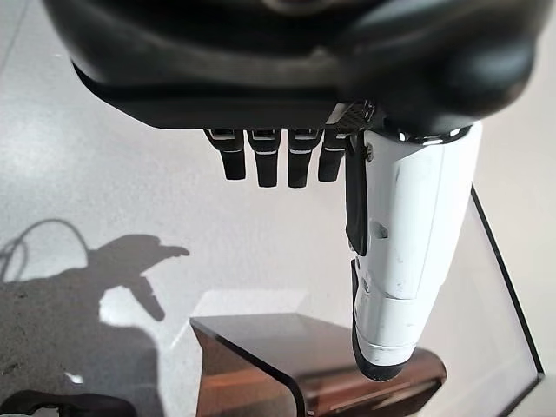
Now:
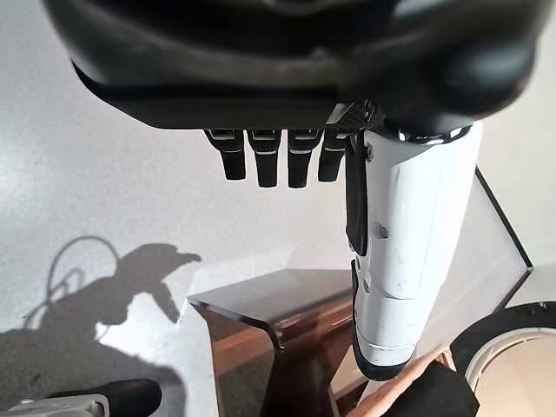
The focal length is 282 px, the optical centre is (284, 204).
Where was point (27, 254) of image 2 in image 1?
[47, 231]
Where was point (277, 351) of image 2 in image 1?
[303, 416]
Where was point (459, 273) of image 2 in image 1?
[468, 362]
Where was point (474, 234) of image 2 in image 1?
[489, 324]
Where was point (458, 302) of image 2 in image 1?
[463, 396]
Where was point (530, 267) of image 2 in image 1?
[541, 372]
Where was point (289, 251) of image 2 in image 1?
[302, 294]
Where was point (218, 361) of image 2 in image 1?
[203, 400]
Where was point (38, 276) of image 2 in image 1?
[50, 257]
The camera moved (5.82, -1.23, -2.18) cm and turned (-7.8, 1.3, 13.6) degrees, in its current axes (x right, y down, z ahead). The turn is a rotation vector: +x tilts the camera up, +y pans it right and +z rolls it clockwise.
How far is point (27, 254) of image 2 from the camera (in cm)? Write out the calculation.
Same point in image 1: (47, 231)
Lens distortion: small
With the camera's turn undone = (47, 231) rotated by (7.8, -1.3, -13.6) degrees = (49, 249)
Parallax in x = 49 − 27 = 22 px
Pixels from centre = 49 − 284 = -235 px
Depth = (focal length × move right − pixels from centre × move ahead) ÷ parallax = (282 × 5.82 − (-235) × (-2.18)) ÷ 22 = (1641.24 − 512.3) ÷ 22 = 1128.94 ÷ 22 = 51.3 cm
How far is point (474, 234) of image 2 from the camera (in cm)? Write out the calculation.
Same point in image 1: (489, 324)
Lens distortion: small
With the camera's turn undone = (489, 324) rotated by (7.8, -1.3, -13.6) degrees = (489, 232)
Parallax in x = 489 − 474 = 15 px
Pixels from centre = 489 − 284 = 205 px
Depth = (focal length × move right − pixels from centre × move ahead) ÷ parallax = (282 × 5.82 − 205 × (-2.18)) ÷ 15 = (1641.24 − (-446.9)) ÷ 15 = 2088.14 ÷ 15 = 139.2 cm
